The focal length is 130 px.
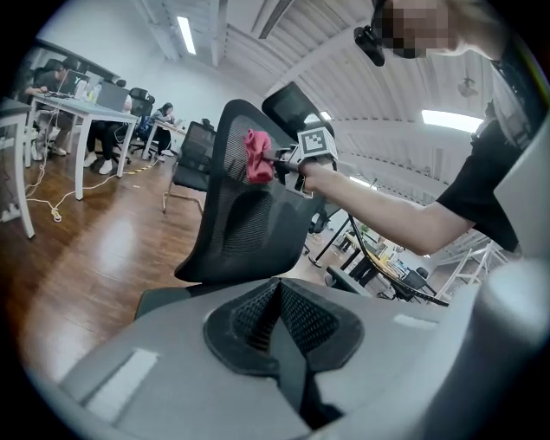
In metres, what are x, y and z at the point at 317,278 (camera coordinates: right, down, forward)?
(0.578, 0.806, 1.663)

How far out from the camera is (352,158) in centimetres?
364.1

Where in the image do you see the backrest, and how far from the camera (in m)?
[236, 205], 0.335 m

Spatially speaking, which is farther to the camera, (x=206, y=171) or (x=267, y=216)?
(x=206, y=171)

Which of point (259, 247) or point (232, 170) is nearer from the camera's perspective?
point (232, 170)

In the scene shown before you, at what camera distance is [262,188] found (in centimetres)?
37.3

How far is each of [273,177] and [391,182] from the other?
16.020ft

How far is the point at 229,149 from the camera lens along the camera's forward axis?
28.6cm

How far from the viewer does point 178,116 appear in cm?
221.8

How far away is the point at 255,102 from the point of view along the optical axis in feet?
8.84

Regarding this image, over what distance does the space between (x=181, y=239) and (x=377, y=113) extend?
341.9 cm

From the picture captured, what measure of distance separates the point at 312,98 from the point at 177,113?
320.3 cm

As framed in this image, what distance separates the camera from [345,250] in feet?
11.31

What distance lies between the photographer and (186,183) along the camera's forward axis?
95.4 centimetres

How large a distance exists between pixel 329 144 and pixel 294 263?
0.49m

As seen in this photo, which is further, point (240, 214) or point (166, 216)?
point (166, 216)

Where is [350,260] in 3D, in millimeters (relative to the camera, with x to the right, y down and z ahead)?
(1106, 600, 1727)

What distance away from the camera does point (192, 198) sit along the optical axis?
1568 millimetres

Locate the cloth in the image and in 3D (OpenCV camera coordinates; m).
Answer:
(258, 158), at (-0.044, -0.165, 0.328)
